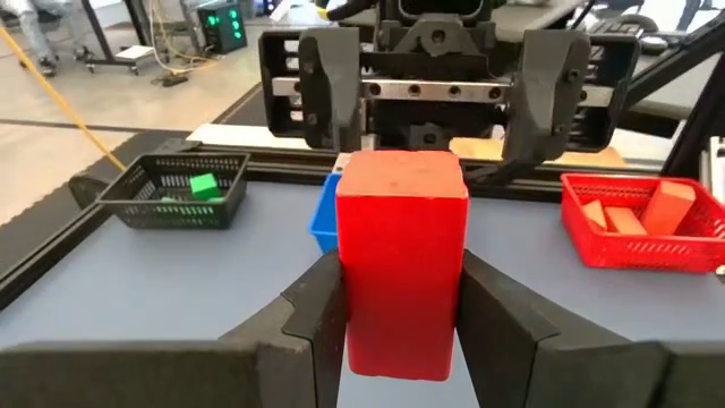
If the camera photo were rotated 180 degrees, which side of the green block located at (205, 187) would the red block located at (401, 203) appear on: right or left?
(A) left
(B) right
=> A
If I'm looking into the lens and want the red block located at (401, 203) moved next to the green block located at (205, 187), do I move it to my left or right?
(A) left
(B) right
=> B
If pixel size alone were used to judge real size, would that method underestimate or overestimate the green block located at (205, 187) relative to the red block located at (401, 203)?
(A) underestimate
(B) overestimate
=> A
